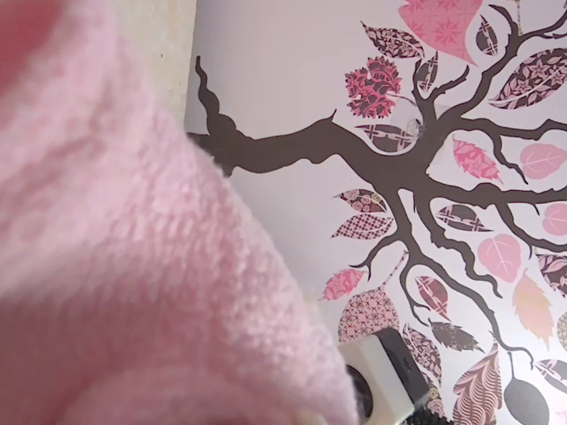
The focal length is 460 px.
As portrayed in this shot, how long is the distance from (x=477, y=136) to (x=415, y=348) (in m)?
0.311

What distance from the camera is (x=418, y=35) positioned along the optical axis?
0.700m

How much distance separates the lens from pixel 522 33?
2.261ft

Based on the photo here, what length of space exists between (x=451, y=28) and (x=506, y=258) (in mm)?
318

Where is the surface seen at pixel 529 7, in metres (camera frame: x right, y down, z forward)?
(0.324, -0.262, 0.684)

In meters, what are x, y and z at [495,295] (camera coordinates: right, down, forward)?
(0.297, 0.110, 0.746)

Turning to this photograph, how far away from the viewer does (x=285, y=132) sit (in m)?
0.737

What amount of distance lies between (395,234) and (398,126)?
15.2 cm

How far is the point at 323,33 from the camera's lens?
0.710 metres

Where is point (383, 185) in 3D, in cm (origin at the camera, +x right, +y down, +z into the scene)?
(14.2, -4.0, 73.6)

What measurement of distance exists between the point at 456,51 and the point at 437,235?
0.249m

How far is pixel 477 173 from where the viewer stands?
72.2 centimetres

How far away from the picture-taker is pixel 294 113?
28.81 inches

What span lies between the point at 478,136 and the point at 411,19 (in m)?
0.184

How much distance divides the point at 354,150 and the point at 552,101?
26.2 cm

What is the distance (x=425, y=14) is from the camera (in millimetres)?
696

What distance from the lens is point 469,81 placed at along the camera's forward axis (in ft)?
2.310

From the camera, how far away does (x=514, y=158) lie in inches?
28.15
